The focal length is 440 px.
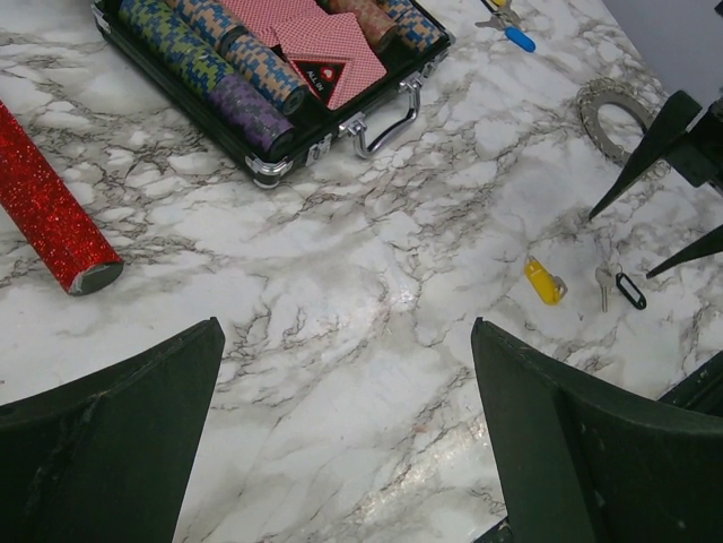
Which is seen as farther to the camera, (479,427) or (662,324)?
(662,324)

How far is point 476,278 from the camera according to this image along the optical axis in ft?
1.400

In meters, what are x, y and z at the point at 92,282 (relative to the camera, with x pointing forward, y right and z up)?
(0.293, -0.182, -0.004)

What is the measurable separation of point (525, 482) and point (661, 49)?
84.9 cm

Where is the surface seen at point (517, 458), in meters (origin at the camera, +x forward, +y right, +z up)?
(0.108, 0.038, -0.045)

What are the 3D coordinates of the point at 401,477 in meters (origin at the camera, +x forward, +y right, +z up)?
(0.335, 0.028, -0.153)

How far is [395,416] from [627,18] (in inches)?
30.40

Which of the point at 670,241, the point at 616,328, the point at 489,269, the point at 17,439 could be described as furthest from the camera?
the point at 670,241

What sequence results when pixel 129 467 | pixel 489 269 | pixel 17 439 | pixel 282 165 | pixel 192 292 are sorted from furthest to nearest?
pixel 489 269
pixel 282 165
pixel 192 292
pixel 129 467
pixel 17 439

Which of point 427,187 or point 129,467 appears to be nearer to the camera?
point 129,467

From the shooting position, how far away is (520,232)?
1.538ft

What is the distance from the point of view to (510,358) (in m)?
0.115

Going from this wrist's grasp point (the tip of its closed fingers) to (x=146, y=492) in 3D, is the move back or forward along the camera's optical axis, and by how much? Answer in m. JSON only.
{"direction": "back", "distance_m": 0.050}

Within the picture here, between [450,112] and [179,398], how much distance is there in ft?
1.532

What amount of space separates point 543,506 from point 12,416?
0.100m

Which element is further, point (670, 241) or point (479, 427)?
point (670, 241)

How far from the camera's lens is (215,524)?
285 mm

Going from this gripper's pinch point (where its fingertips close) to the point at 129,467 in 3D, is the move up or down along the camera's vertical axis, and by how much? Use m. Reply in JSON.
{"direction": "down", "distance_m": 0.021}

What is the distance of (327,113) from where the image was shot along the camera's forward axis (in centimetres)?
40.8

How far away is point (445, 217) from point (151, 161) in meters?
0.270

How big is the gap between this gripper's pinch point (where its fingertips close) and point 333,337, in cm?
21.1

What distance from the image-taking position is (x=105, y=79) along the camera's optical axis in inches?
14.67

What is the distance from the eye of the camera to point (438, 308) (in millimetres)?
401

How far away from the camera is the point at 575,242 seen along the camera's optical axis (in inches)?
19.38

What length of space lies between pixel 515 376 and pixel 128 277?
11.81 inches

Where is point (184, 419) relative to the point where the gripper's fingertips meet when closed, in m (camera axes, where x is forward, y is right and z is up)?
(-0.030, -0.042, -0.020)

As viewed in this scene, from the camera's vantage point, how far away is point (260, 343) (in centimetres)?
33.6
